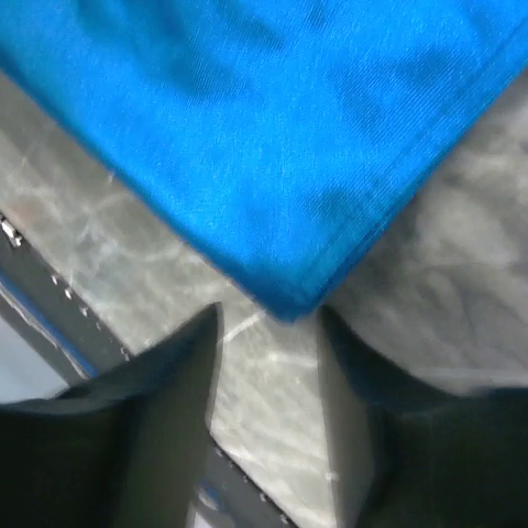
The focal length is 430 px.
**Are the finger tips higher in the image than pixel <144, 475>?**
yes

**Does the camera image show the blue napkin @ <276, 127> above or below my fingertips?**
above

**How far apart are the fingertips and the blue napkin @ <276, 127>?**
65 mm

